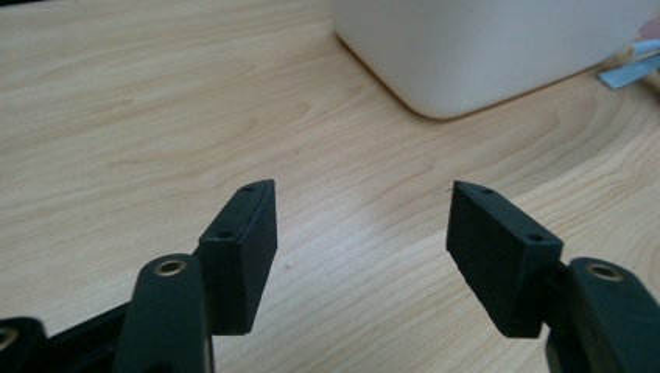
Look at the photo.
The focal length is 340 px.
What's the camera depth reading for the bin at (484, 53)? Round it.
Approximately 0.21 m
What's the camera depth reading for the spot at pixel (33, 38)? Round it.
Approximately 0.28 m
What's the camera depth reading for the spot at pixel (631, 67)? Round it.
Approximately 0.30 m
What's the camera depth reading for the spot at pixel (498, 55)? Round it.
Approximately 0.21 m
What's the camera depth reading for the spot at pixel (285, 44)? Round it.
Approximately 0.31 m
